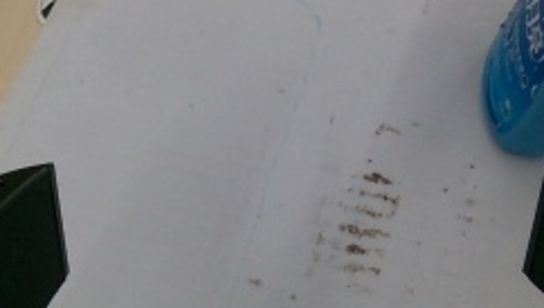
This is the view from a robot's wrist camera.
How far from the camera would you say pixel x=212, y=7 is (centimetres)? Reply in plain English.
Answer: Roughly 35.6cm.
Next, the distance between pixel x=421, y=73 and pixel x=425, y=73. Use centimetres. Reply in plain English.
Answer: Best guess: 0.3cm.
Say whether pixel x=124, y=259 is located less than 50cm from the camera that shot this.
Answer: yes
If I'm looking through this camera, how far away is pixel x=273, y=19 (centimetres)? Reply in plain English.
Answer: It's roughly 34.7cm from the lens.
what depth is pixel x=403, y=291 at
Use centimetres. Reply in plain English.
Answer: It's 27.0cm away.
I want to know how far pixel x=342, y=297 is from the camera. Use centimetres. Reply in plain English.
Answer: About 27.1cm.
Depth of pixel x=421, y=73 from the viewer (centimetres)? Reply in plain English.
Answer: Maybe 32.1cm.
